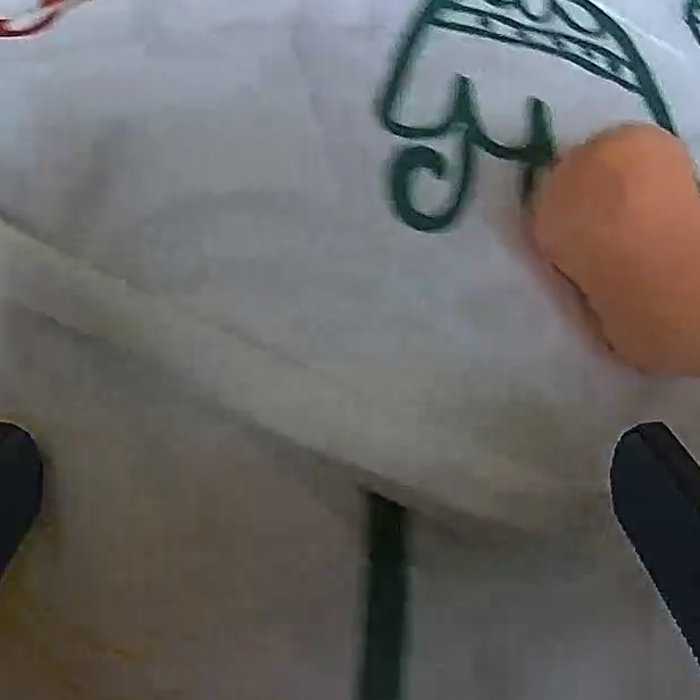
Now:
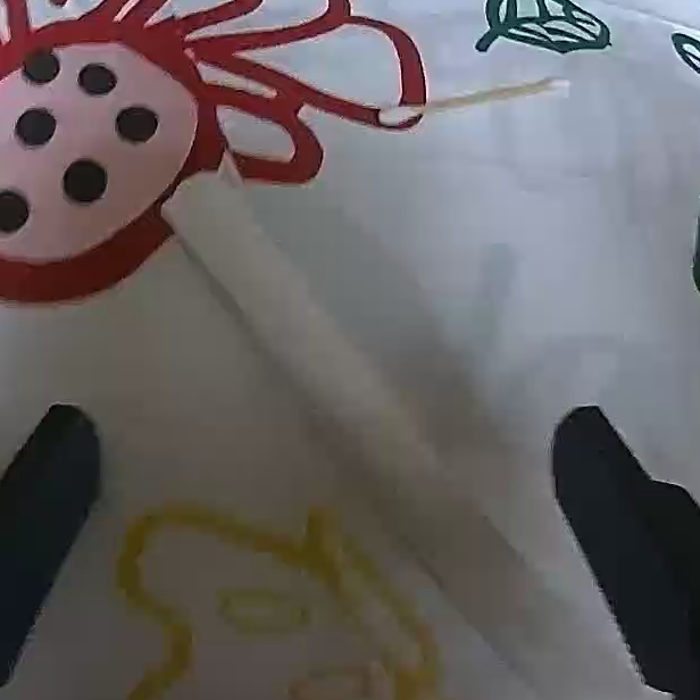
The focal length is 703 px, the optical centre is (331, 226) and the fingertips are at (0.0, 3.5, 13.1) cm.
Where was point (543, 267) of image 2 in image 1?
[170, 132]
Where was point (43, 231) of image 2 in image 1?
out of view
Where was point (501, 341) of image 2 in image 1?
[105, 217]
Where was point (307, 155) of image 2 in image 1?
out of view
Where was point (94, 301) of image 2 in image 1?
out of view
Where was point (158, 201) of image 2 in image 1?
out of view
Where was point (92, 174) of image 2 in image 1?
out of view
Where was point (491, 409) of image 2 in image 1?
[79, 284]
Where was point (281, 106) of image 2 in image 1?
out of view
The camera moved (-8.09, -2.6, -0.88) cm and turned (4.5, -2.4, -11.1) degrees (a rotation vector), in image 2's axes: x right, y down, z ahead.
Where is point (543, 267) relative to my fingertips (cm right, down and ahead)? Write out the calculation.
In image 1: (170, 132)
Lens distortion: small
With the camera's turn undone = (170, 132) rotated by (-4.5, 2.4, 11.1) degrees = (217, 162)
Shift in x = 217 - 543 = -326 px
Pixels from centre = 217 - 331 = -114 px
Depth = (focal length * move right - pixels from centre * move ahead) / shift = (703 * (-8.09) - (-114) * (-0.88)) / (-326) = (-5687.27 - 100.32) / (-326) = -5787.59 / (-326) = 17.8 cm
Right of the camera ~ 5.6 cm
Down from the camera ~ 1.1 cm
Offset = (right, down, depth) - fingertips = (5.6, 1.1, 17.8) - (0.0, 3.5, 13.1) = (5.6, -2.4, 4.7) cm
If I closed now, would that point be between the fingertips? no
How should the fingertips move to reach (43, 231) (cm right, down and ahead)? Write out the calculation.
In image 1: out of view, so can't triangulate
Depth ~ 14.3 cm
Right of the camera ~ -6.2 cm
Down from the camera ~ 0.1 cm
Offset = (right, down, depth) - fingertips = (-6.2, 0.1, 14.3) - (0.0, 3.5, 13.1) = (-6.2, -3.4, 1.2) cm
If I closed now, would that point be between the fingertips? no
